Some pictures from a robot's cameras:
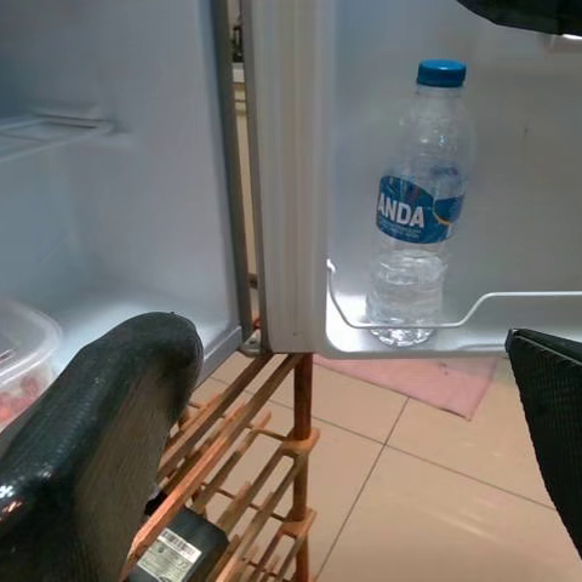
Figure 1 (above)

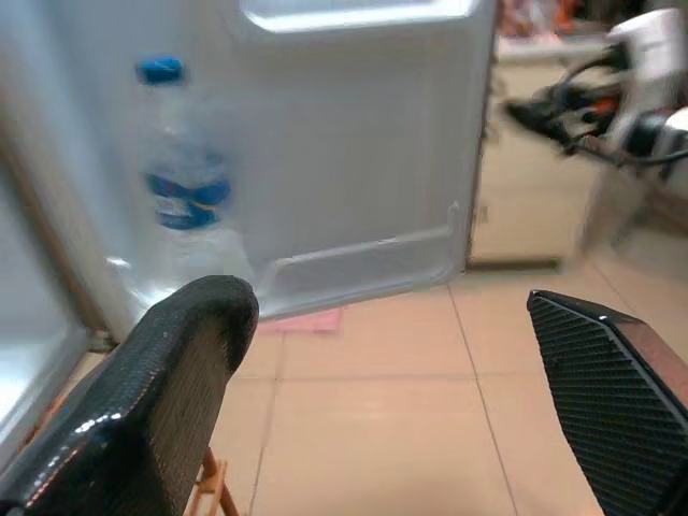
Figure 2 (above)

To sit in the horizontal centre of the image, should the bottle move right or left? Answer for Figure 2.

Right

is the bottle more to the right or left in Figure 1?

Right

